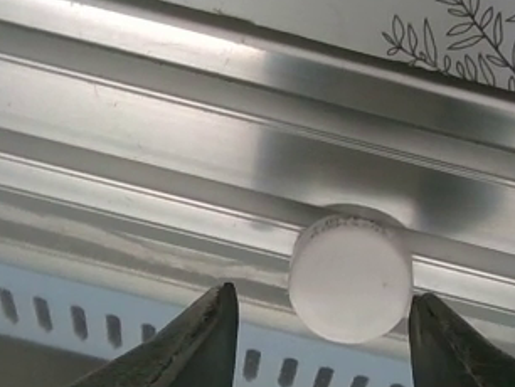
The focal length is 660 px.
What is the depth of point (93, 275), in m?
0.19
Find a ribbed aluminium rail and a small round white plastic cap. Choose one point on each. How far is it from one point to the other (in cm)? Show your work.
Ribbed aluminium rail: pixel (42, 71), depth ≈ 14.1 cm
Small round white plastic cap: pixel (350, 275), depth ≈ 15.3 cm
Offset across the image ≈ 8.0 cm
Depth offset = 15.3 − 14.1 = 1.2 cm
Distance = √(offset across the image² + depth offset²) = √(8.0² + 1.2²) = 8.1 cm
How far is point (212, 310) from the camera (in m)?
0.13
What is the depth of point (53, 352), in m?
0.22
